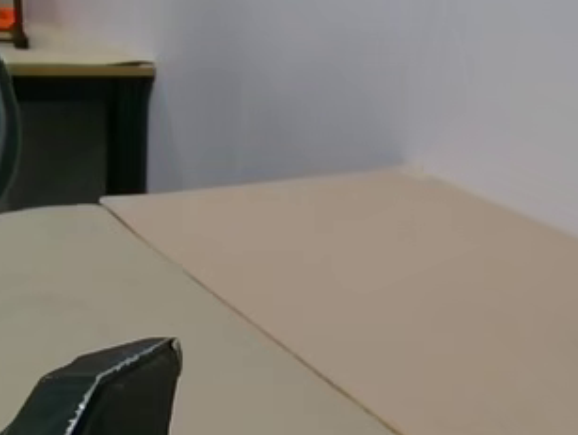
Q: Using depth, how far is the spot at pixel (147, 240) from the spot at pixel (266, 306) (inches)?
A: 5.8 inches
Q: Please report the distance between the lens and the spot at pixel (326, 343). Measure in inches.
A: 19.0 inches
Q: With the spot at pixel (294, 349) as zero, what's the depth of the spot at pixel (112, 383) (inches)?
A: -15.5 inches
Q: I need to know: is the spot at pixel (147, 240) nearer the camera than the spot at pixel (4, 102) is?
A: no
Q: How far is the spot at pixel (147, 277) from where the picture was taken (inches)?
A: 21.9 inches
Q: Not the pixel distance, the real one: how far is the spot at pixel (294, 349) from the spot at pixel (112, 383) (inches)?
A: 15.8 inches
